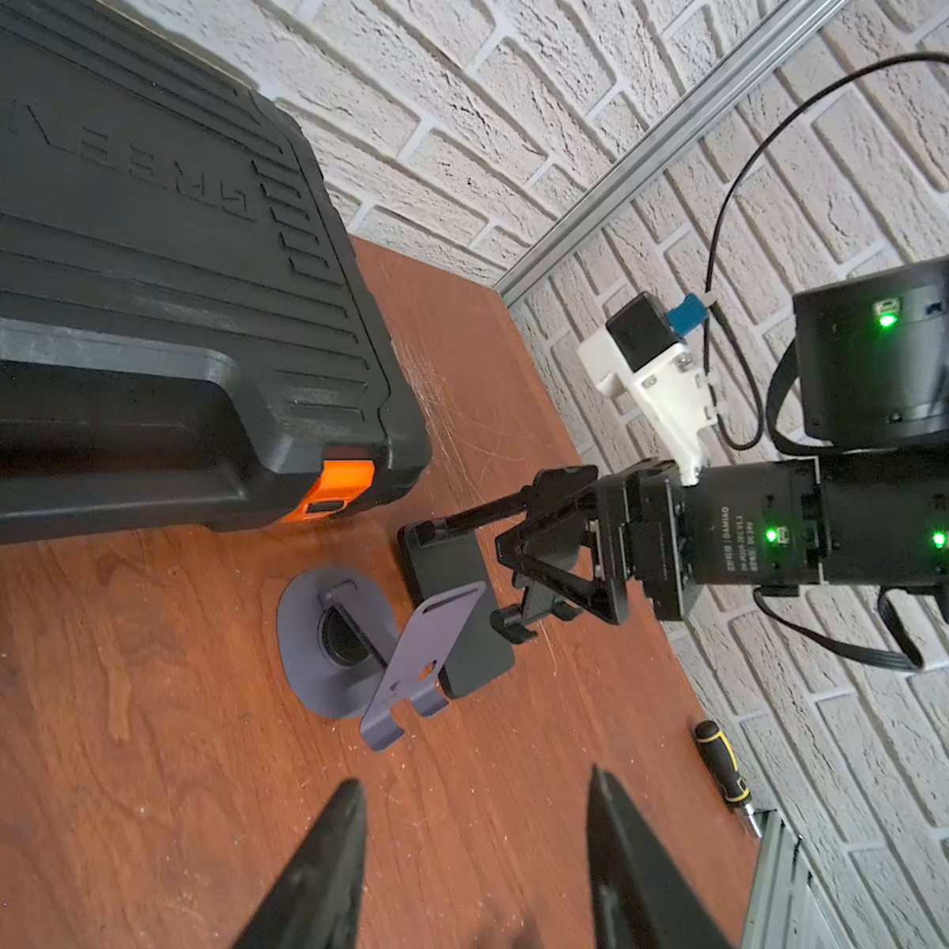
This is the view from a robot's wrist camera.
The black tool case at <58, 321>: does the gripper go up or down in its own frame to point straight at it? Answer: up
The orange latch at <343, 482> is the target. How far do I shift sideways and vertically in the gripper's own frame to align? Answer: 74 millimeters to the left, 38 millimeters down
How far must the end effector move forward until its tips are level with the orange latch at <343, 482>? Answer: 194 millimeters
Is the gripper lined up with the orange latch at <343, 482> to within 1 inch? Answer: no
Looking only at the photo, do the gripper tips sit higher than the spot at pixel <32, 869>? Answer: yes
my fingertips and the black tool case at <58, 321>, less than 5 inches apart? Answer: no
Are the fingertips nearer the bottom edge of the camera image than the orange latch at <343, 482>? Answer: yes
